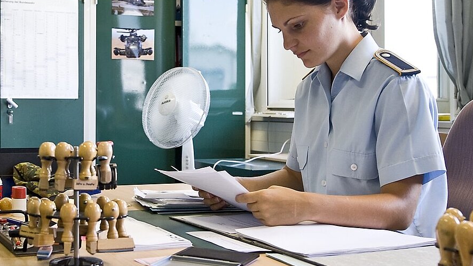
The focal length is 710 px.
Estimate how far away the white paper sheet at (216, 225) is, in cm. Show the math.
Opposite edges: (172, 219), (257, 219)
True size ≈ 17.6 cm
Apparent size = 257 - 172 = 85 px
Depth = focal length × true size / apparent size = 710 × 17.6 / 85 = 147.0 cm
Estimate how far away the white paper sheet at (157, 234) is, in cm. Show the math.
Opposite edges: (124, 220), (192, 245)
True size ≈ 12.7 cm
Apparent size = √((192 - 124)² + (245 - 220)²) = 72 px
Depth = focal length × true size / apparent size = 710 × 12.7 / 72 = 125.2 cm
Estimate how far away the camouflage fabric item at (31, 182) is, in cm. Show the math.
Opposite edges: (14, 166), (56, 195)
True size ≈ 12.6 cm
Apparent size = √((56 - 14)² + (195 - 166)²) = 51 px
Depth = focal length × true size / apparent size = 710 × 12.6 / 51 = 175.4 cm
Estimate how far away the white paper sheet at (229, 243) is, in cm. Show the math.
Opposite edges: (187, 232), (270, 251)
True size ≈ 14.9 cm
Apparent size = √((270 - 187)² + (251 - 232)²) = 85 px
Depth = focal length × true size / apparent size = 710 × 14.9 / 85 = 124.5 cm
